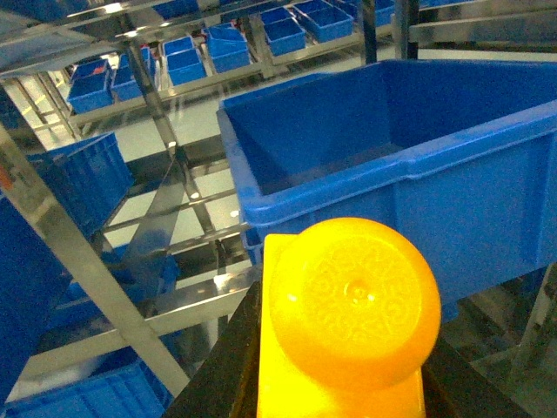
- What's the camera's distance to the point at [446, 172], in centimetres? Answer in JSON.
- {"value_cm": 26.3}
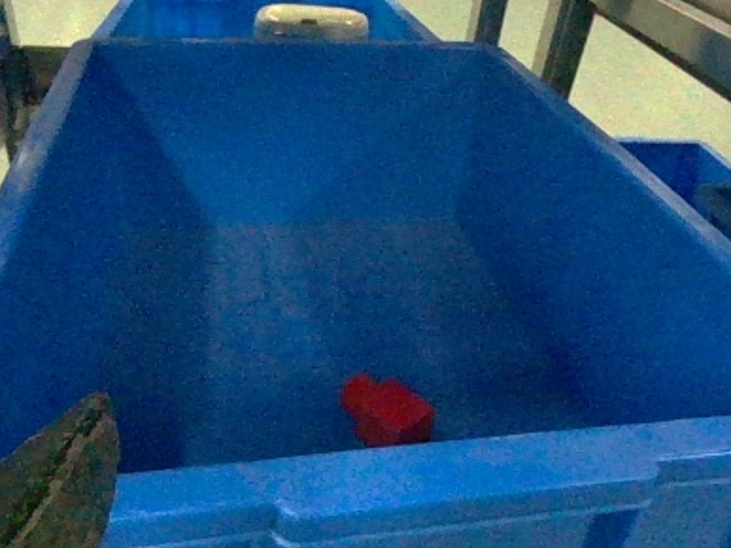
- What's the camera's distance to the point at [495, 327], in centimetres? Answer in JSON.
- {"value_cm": 59.0}
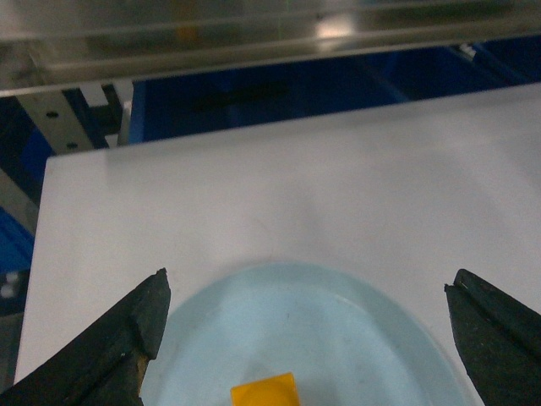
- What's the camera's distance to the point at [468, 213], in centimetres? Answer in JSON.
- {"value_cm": 27.8}
